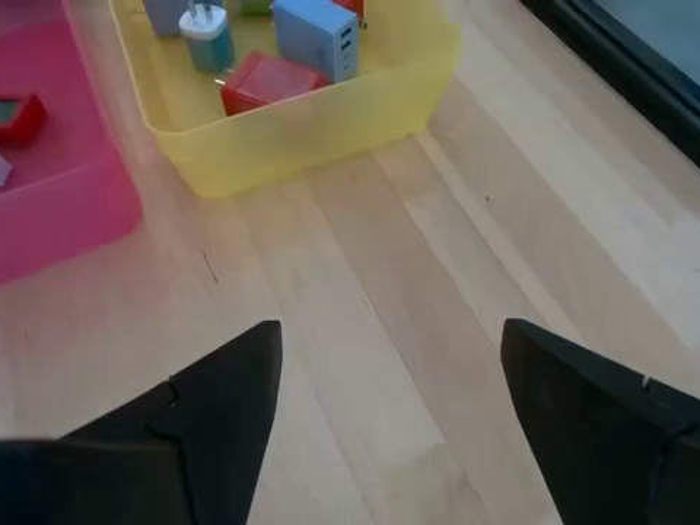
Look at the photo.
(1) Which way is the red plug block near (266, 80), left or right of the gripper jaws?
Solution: Left for the red plug block near (266, 80).
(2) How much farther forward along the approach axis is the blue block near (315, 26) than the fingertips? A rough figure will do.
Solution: Approximately 26cm.
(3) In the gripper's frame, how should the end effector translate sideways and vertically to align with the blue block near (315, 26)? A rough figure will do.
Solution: It's 4cm to the left and 9cm up in the gripper's frame.
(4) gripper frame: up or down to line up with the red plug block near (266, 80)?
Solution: Move up.
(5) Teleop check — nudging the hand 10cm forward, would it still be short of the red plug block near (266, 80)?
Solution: yep
